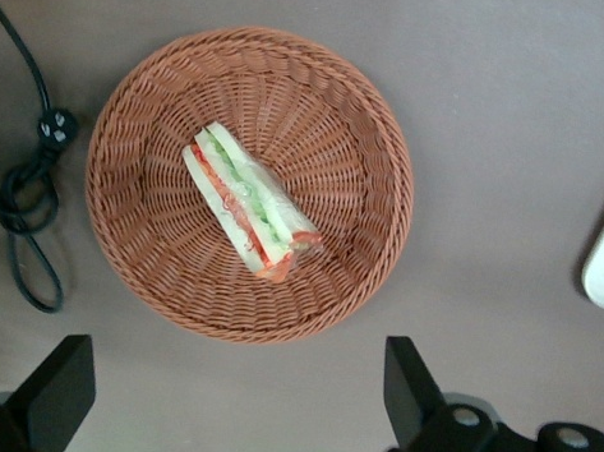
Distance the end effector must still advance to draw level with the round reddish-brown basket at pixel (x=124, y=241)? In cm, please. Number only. 31.0
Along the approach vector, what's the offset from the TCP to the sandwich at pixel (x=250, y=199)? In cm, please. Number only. 24.2
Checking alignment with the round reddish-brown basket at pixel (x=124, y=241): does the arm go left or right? left
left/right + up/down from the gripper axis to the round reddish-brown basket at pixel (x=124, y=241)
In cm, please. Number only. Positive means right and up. [-13.7, -5.5]
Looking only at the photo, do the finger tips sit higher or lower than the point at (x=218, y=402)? higher
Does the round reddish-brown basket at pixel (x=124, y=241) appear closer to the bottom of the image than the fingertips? no
